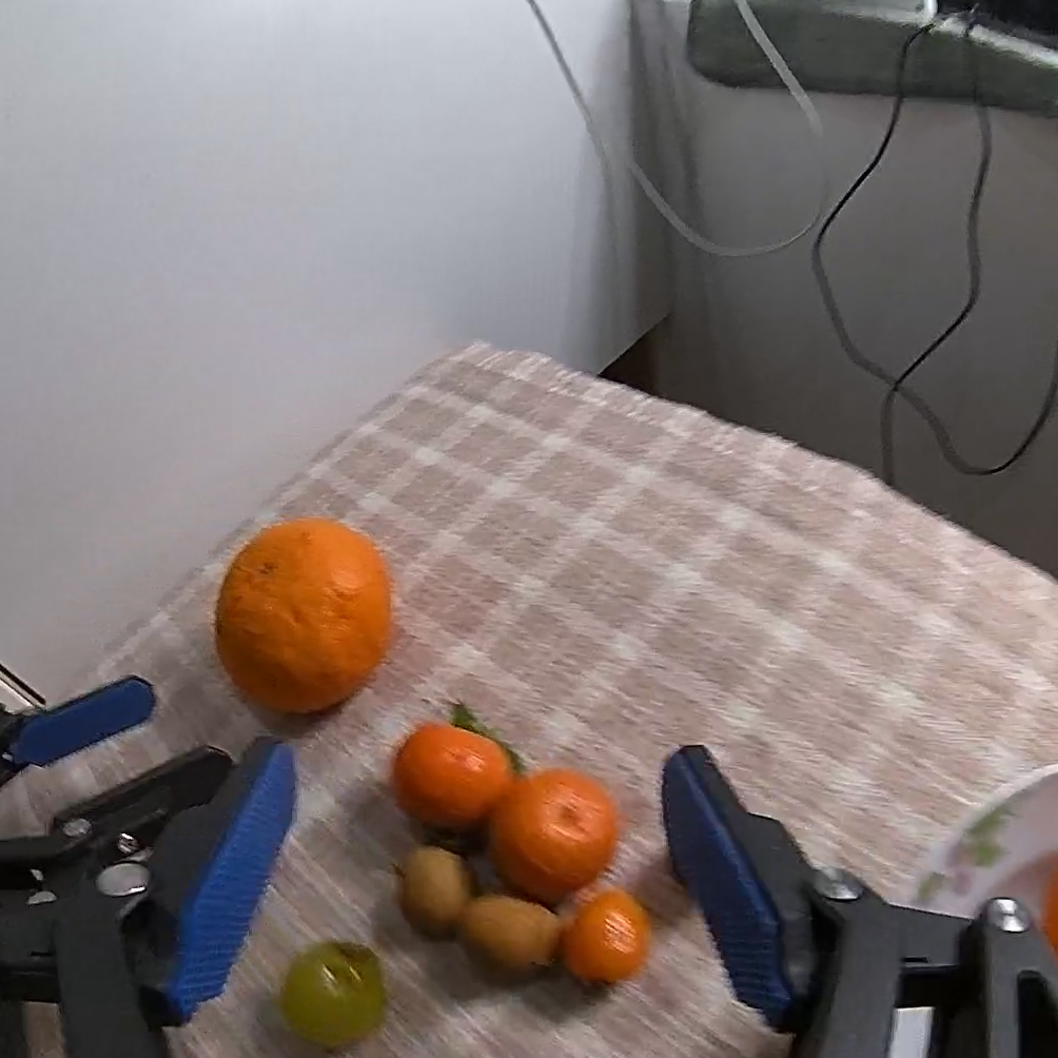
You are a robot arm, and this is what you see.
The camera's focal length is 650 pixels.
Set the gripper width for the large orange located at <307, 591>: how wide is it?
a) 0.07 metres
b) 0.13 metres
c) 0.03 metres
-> a
